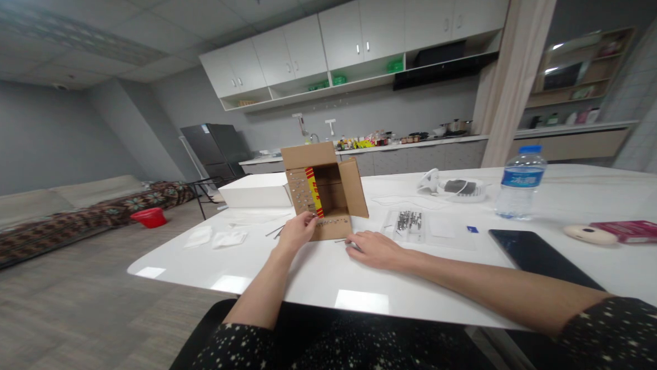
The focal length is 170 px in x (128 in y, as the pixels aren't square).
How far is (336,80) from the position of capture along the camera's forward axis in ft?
7.334

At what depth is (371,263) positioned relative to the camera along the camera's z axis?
316 millimetres

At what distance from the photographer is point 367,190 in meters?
0.801

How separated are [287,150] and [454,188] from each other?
545 mm

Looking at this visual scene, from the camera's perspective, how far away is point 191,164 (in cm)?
379.0

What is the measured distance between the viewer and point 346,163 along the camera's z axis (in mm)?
443

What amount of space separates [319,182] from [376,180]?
399 millimetres

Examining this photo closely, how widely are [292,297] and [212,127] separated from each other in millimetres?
3119

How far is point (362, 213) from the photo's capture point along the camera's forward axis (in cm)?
42.7

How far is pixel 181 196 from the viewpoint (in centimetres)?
400.6

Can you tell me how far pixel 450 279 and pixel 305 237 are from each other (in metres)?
0.275

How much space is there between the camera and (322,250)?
40.9cm

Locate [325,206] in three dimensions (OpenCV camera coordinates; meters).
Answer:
(-0.009, 0.102, 0.612)

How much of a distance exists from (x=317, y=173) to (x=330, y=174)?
0.049 m

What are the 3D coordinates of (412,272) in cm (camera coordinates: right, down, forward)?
(13.9, 19.2, 27.4)

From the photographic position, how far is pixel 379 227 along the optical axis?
18.48 inches

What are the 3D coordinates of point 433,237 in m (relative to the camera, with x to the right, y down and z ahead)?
(0.248, 0.166, 0.397)
